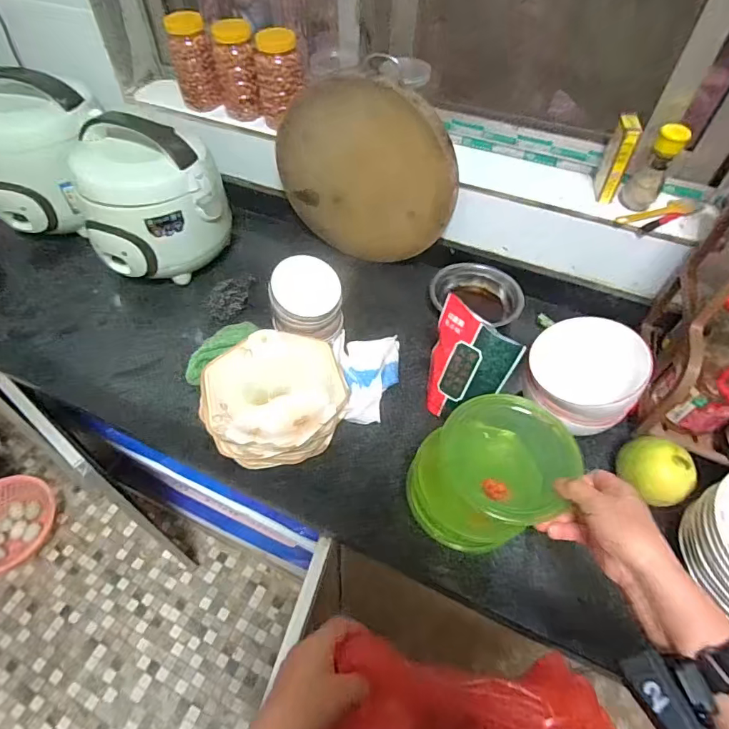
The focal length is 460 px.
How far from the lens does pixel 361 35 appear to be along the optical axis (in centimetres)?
77.6

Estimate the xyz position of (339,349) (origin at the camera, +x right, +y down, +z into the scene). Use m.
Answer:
(-0.042, -0.025, 0.743)

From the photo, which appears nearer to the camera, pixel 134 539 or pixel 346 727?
pixel 346 727

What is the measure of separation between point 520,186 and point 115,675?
1.44 m

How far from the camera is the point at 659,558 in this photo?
39.2 cm

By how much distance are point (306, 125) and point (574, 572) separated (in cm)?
77.9

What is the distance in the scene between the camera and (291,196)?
2.917 ft

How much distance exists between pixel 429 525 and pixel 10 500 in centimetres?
137.2

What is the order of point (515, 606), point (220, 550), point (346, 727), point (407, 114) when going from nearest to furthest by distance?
point (346, 727)
point (515, 606)
point (407, 114)
point (220, 550)

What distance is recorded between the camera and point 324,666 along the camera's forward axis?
41.1cm

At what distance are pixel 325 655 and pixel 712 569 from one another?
447 millimetres

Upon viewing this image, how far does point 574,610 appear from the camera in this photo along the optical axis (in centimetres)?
57.0

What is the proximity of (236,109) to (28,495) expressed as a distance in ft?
4.13

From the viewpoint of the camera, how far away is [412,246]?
2.840 feet

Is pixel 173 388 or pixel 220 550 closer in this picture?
pixel 173 388

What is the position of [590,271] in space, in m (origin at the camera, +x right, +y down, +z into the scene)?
(0.396, -0.165, 0.815)

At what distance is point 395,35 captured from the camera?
0.77 m

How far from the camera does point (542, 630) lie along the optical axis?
562mm

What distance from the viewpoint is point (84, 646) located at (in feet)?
3.86

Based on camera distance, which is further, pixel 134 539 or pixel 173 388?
pixel 134 539

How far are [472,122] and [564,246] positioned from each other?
0.897ft

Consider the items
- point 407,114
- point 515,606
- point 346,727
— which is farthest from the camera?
point 407,114

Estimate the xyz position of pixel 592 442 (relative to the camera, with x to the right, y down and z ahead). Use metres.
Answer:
(0.340, 0.116, 0.700)
